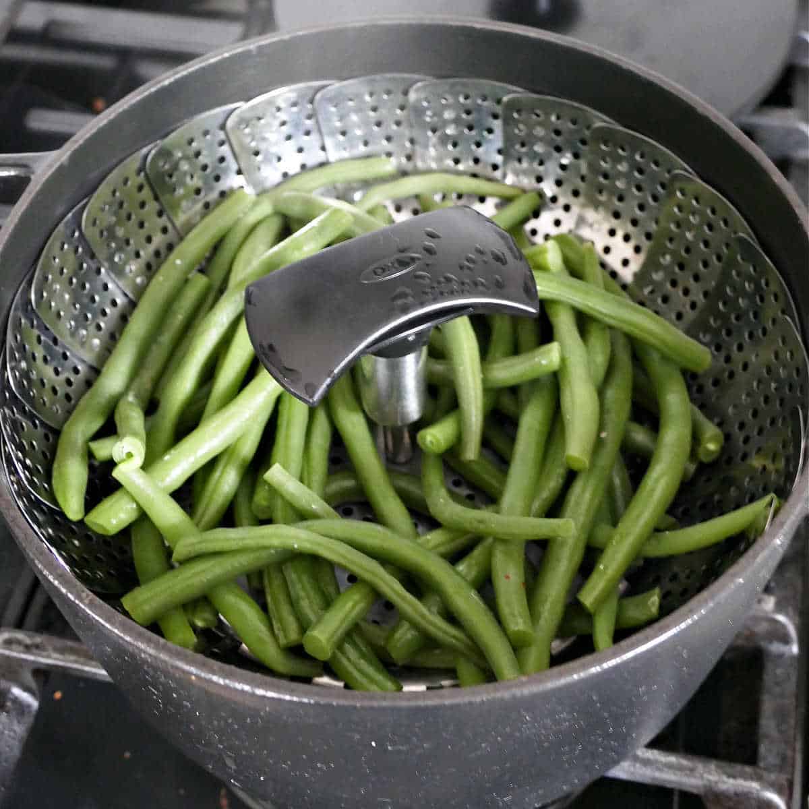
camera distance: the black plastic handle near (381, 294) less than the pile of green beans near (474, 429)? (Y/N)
Y
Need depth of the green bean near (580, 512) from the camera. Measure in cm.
44.4 centimetres
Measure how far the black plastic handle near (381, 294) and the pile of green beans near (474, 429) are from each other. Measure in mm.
81 millimetres
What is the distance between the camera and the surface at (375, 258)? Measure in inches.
15.6 inches
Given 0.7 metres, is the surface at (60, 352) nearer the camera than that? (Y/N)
Y
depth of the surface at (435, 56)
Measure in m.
0.490 metres
